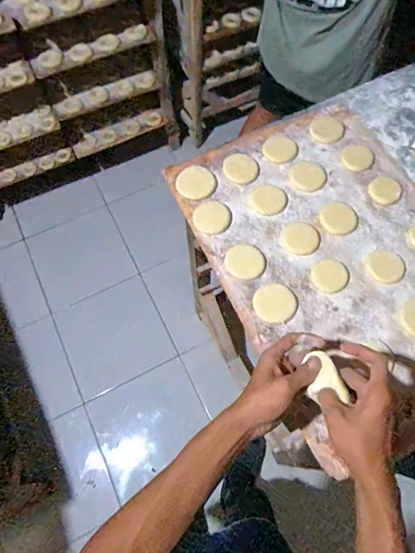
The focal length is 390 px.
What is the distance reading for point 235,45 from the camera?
4.971 ft

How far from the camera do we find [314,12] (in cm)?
90.4

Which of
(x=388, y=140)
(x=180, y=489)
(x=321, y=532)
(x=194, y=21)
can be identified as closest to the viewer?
(x=180, y=489)

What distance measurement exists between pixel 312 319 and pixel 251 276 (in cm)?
12.0

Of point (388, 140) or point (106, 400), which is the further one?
point (106, 400)

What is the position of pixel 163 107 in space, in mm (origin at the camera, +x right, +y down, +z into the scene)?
(-184, -705, 1610)

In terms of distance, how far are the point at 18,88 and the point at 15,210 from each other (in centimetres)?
55.3

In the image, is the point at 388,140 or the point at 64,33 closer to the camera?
the point at 388,140

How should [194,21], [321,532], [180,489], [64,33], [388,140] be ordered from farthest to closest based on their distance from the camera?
[194,21] > [64,33] > [388,140] > [321,532] > [180,489]

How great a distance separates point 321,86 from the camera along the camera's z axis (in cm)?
102.6

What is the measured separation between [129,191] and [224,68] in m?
0.660

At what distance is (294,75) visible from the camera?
1.060 m

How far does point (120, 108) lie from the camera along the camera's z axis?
1542 mm

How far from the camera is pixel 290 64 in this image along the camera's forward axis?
1.043m

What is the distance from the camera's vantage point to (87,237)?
188.6cm

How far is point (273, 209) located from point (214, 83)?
1.148 metres

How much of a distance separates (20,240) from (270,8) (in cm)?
134.1

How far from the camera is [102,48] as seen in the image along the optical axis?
1.306m

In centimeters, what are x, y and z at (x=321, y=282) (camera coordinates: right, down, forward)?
(19.1, 1.1, 64.9)

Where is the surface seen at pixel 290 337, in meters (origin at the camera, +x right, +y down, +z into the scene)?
(0.107, 0.079, 0.501)

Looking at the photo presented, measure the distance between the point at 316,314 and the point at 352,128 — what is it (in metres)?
0.405

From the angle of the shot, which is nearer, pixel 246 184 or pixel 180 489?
pixel 180 489

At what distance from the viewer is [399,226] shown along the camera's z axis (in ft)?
2.232
